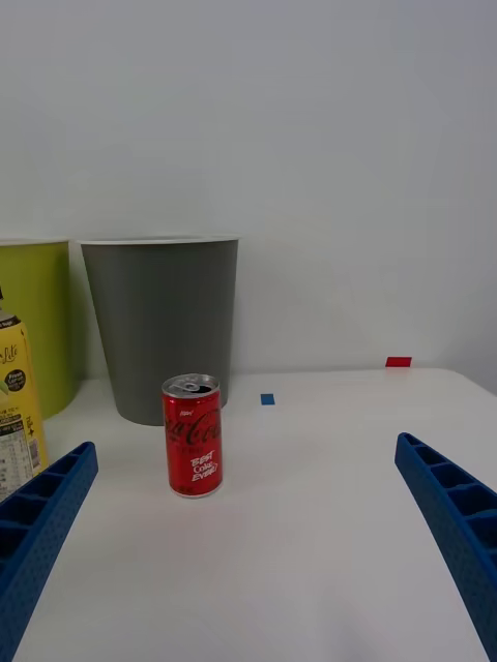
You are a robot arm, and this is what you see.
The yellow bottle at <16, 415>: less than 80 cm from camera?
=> yes
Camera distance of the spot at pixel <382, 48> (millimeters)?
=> 564 mm
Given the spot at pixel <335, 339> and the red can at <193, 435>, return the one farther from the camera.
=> the spot at pixel <335, 339>
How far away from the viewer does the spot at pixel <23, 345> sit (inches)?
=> 14.1 in
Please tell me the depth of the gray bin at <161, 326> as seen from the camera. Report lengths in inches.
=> 18.6 in
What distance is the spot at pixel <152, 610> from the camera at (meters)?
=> 0.268 m
